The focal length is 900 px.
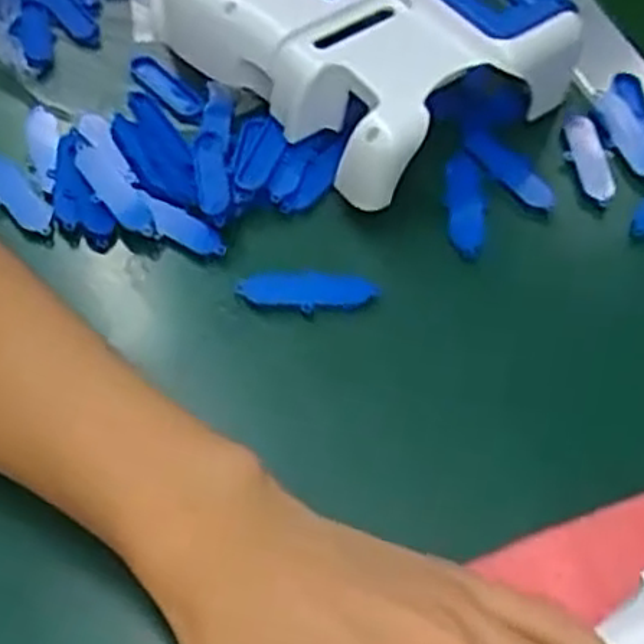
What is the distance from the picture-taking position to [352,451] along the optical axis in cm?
40.3

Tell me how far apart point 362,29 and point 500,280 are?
0.128 metres

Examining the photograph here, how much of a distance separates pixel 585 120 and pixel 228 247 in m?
0.182

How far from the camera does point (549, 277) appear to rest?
1.307ft

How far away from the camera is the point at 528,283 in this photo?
0.398 m

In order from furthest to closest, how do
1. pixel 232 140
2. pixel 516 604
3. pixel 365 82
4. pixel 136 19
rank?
pixel 136 19 > pixel 232 140 > pixel 365 82 > pixel 516 604

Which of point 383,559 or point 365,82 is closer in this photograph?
point 383,559

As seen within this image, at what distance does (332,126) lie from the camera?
41.4 cm

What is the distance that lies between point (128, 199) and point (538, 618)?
245 millimetres

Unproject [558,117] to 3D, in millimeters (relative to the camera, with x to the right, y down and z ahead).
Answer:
(112, -97, 432)

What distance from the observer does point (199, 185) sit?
405 mm

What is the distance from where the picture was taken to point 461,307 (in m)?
0.389

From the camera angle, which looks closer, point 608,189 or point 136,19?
point 608,189

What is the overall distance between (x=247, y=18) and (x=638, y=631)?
0.958 ft

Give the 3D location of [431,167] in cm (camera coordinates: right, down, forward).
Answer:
(4.7, -6.7, 39.4)

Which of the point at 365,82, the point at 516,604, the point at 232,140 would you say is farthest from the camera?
the point at 232,140

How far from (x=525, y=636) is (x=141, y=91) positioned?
312mm

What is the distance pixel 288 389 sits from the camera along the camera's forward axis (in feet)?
1.317

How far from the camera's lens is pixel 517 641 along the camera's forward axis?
0.262m

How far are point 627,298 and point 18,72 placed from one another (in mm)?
306

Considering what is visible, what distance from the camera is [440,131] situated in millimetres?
392

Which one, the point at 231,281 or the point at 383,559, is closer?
the point at 383,559

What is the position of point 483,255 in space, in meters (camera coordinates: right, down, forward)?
(0.071, -0.029, 0.398)
